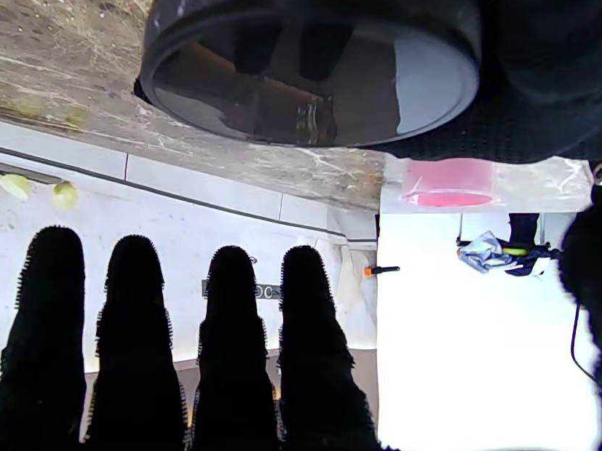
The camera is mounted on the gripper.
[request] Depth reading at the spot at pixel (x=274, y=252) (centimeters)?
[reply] 97.9
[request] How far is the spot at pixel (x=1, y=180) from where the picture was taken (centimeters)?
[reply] 52.9
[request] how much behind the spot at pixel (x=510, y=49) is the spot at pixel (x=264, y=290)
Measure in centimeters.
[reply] 84.5
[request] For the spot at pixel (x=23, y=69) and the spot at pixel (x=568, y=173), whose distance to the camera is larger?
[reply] spot at pixel (x=568, y=173)
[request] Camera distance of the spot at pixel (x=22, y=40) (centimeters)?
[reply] 24.9
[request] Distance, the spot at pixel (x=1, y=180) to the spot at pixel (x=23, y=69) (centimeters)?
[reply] 32.3
